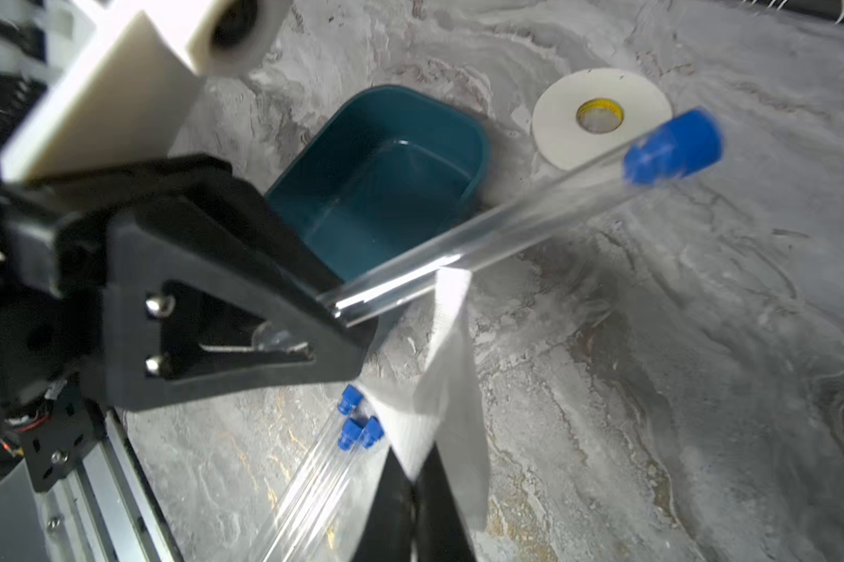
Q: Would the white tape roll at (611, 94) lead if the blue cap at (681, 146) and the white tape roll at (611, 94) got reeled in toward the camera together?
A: no
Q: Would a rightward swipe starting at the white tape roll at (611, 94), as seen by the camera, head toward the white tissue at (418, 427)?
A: no
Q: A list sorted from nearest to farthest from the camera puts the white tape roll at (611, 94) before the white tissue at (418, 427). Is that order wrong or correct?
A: wrong
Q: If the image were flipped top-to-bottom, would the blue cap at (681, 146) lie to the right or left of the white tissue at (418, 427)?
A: right
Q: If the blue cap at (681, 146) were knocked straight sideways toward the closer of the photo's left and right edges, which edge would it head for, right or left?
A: right
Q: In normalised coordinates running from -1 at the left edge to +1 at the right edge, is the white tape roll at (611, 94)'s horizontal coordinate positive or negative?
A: positive
